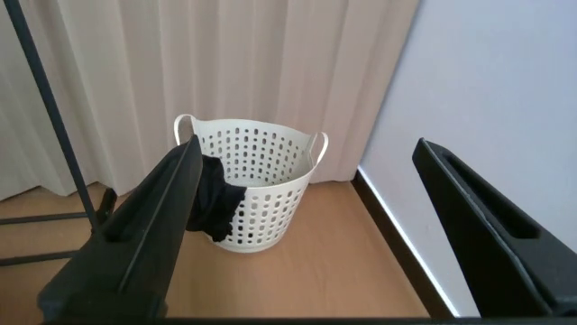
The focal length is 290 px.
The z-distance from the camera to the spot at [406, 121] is 103.6 cm.
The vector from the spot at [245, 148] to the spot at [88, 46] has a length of 57.9 cm.
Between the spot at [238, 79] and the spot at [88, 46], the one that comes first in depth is the spot at [88, 46].
